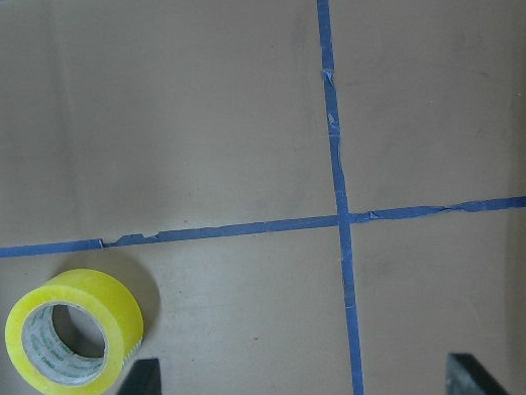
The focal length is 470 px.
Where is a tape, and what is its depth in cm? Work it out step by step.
Location: (65, 375)
Edge pixels: (32, 291), (117, 376)
Span in the image = √((117 − 32)² + (376 − 291)²) = 120 px
Real span ≈ 10.5 cm
Distance from the camera = focal length × real span ÷ span in the image = 470 × 10.5 ÷ 120 = 41.1 cm
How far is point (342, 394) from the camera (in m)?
0.449
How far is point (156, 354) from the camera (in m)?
0.460
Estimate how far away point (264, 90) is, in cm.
41.0
